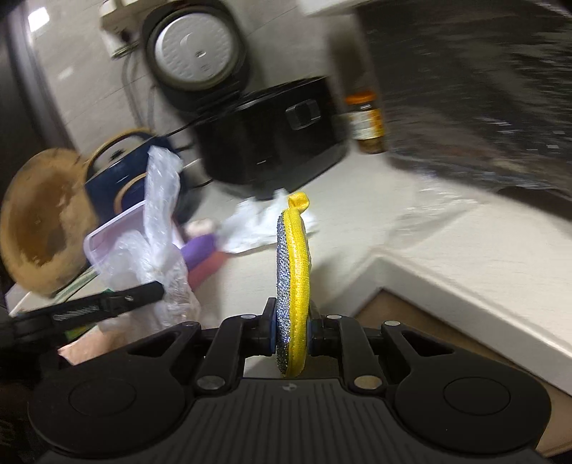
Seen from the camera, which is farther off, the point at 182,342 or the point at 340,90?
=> The point at 340,90.
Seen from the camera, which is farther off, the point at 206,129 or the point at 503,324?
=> The point at 206,129.
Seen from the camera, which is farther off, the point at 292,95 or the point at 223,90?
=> The point at 223,90.
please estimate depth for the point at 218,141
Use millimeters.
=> Roughly 443 millimeters.
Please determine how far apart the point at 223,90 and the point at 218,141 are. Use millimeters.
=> Roughly 291 millimeters.
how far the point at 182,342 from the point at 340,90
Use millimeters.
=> Roughly 660 millimeters.
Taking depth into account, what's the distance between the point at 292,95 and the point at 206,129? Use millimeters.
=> Roughly 171 millimeters.
